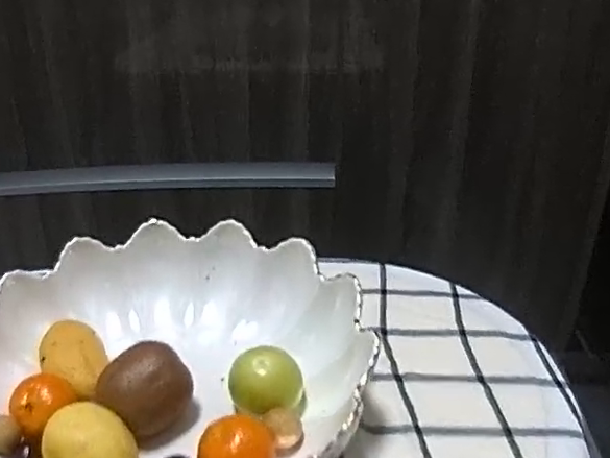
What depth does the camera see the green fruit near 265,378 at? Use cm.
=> The green fruit near 265,378 sits about 39.8 cm away.
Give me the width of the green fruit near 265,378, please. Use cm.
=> Around 4.7 cm, I'd say.
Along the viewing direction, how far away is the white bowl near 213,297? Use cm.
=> Roughly 50.2 cm.
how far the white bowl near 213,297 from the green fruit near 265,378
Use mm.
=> That's roughly 127 mm.
